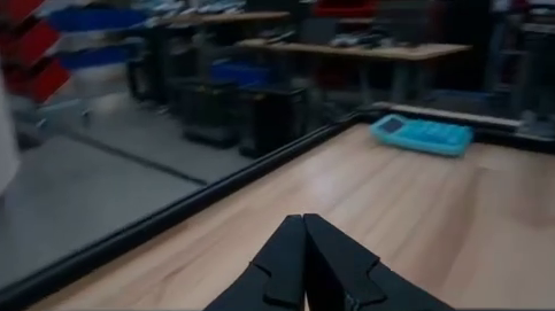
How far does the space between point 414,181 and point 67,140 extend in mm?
3419

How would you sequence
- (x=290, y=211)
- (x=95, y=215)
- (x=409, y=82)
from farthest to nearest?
(x=409, y=82)
(x=95, y=215)
(x=290, y=211)

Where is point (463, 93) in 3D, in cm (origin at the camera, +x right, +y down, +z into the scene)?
(165.3, -54.9, 337.4)

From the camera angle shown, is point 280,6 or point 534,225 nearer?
point 534,225

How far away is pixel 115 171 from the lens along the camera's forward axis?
258.2cm

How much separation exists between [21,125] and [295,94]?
272.1cm

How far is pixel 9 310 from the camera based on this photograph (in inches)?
11.62

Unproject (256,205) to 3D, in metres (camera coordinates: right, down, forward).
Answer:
(-0.027, 0.065, 0.471)

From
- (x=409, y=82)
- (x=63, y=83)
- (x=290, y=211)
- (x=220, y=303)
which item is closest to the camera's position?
(x=220, y=303)

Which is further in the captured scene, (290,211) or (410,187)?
(410,187)

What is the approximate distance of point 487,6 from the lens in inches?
121.80

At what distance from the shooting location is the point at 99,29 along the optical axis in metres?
3.667

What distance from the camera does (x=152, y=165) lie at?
2.682m

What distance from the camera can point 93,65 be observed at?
3696mm

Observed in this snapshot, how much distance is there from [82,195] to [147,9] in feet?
6.891

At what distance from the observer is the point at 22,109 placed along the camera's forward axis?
347.6 centimetres

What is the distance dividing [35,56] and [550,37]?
354.9 cm

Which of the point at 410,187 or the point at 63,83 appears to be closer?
the point at 410,187

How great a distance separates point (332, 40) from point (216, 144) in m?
1.210

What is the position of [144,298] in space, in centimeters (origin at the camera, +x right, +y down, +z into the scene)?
(-11.8, 12.7, 31.8)

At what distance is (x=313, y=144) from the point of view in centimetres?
66.4

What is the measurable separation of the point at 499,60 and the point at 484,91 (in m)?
0.275

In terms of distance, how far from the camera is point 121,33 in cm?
377.9
